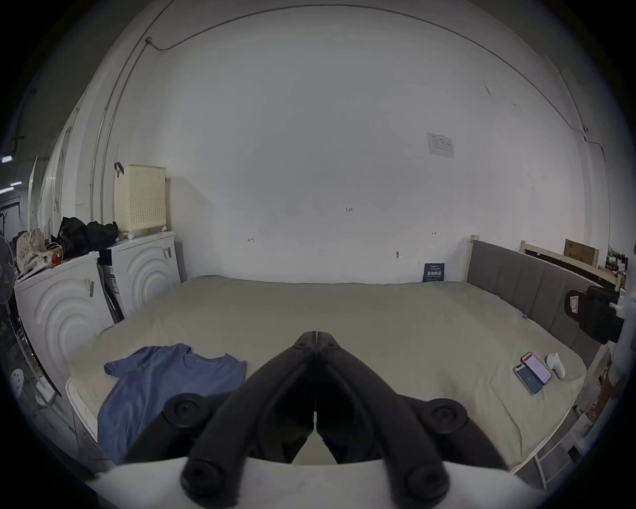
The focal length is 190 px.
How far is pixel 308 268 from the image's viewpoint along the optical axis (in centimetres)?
122.0

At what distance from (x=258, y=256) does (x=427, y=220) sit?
1.167m

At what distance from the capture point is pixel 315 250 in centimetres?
119.3

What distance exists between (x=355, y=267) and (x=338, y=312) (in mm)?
462

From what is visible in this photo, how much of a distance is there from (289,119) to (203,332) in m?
1.264

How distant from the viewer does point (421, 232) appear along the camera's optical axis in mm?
1140

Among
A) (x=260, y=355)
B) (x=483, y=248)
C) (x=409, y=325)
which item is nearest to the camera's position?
(x=260, y=355)

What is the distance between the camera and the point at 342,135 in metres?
1.020

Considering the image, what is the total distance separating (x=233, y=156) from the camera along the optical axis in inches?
42.02

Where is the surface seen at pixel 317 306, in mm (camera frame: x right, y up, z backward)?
(-5, -243, -878)

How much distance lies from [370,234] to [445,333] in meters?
0.740

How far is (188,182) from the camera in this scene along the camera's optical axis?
43.89 inches

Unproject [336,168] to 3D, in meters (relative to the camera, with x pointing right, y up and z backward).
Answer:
(0.107, 0.532, -1.073)

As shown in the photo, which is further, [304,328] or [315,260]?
[315,260]

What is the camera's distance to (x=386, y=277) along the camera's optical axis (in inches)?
47.88

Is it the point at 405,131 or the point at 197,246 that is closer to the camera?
the point at 405,131

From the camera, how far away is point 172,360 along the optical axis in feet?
1.376

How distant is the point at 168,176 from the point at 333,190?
131.6 centimetres

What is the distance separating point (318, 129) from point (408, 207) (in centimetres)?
76.0

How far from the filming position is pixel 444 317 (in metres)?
0.699

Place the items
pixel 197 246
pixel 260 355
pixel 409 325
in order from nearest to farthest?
pixel 260 355 < pixel 409 325 < pixel 197 246

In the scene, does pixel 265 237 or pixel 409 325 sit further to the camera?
pixel 265 237

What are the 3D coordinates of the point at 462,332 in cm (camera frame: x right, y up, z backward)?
(58.2, -31.3, -57.3)
